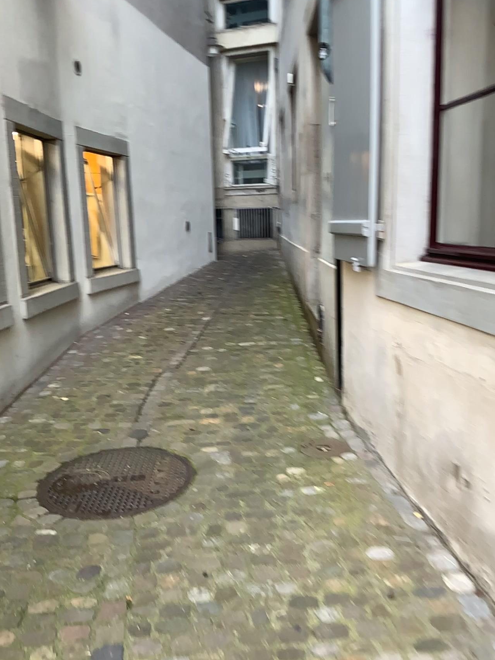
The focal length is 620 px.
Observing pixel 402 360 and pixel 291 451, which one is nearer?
pixel 402 360

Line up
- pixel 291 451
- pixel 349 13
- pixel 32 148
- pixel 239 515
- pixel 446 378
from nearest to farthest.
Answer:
1. pixel 446 378
2. pixel 239 515
3. pixel 349 13
4. pixel 291 451
5. pixel 32 148

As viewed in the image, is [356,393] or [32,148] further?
[32,148]

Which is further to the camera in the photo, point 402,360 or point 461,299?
point 402,360

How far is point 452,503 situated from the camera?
90.3 inches

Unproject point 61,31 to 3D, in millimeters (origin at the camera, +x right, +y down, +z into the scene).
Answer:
(-1459, -2341, 4902)

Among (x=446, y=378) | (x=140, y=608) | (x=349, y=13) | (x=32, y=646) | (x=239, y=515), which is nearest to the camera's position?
(x=32, y=646)

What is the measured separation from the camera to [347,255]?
10.5 ft

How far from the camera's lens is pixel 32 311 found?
428 centimetres

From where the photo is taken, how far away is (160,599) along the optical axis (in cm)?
210

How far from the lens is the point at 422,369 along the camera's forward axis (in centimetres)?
250

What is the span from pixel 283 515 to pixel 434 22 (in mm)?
2137

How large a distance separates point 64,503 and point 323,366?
2229 millimetres

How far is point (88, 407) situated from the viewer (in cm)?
396

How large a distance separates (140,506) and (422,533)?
1.19 m

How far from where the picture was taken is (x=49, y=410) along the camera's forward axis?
3.91 meters

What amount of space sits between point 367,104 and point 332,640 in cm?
224

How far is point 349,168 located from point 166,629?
7.20ft

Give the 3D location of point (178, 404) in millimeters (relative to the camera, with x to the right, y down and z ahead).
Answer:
(-444, 478, 3978)

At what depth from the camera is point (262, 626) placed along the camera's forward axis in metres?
1.96

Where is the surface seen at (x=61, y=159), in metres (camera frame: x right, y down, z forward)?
(-1.46, -1.34, 4.90)

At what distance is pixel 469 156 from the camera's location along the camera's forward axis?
109 inches

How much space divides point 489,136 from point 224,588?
2.21 m
